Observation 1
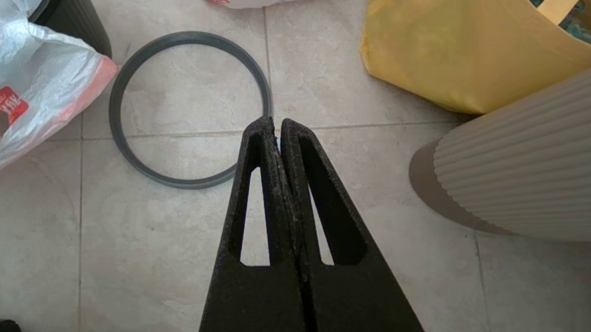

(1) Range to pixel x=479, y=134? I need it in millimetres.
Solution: 517
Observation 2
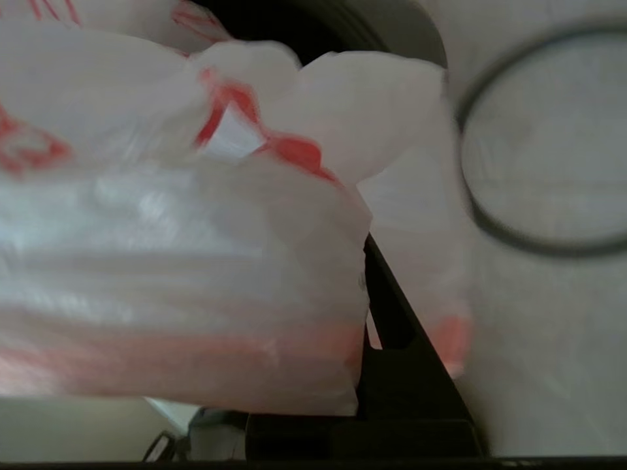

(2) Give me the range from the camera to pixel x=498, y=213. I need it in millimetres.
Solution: 502
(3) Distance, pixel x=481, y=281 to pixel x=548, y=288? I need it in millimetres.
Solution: 78
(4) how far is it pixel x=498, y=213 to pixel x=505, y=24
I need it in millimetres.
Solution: 207
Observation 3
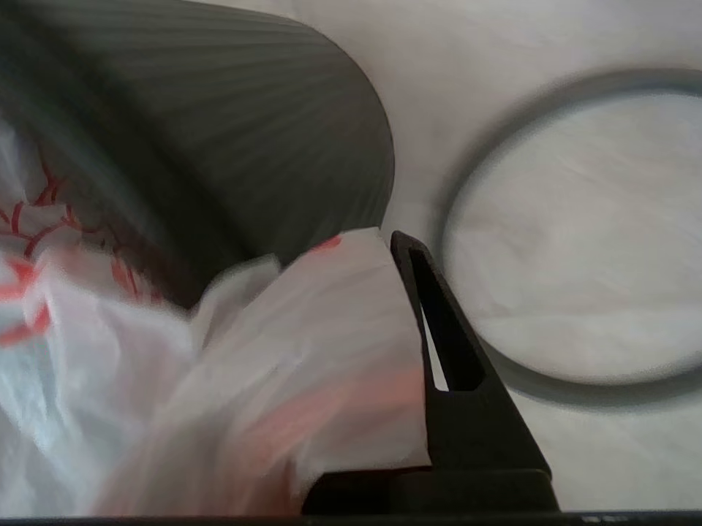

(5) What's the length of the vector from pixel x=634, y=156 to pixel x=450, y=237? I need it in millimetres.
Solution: 119
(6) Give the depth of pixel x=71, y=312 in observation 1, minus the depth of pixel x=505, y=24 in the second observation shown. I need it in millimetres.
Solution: 193
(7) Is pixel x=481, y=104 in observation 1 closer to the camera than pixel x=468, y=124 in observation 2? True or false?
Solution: false
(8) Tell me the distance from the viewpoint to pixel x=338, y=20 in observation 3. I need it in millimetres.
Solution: 270
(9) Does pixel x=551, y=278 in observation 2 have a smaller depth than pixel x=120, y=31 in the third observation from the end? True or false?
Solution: true
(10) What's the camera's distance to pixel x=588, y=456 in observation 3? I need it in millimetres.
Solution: 390
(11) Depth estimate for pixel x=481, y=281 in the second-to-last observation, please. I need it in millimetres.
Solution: 560
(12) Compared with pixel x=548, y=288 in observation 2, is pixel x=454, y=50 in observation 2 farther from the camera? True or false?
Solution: false
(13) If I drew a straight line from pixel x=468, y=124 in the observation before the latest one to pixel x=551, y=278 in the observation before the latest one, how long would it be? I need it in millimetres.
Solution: 221
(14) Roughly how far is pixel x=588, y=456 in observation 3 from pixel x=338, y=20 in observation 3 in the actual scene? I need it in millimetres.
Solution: 389
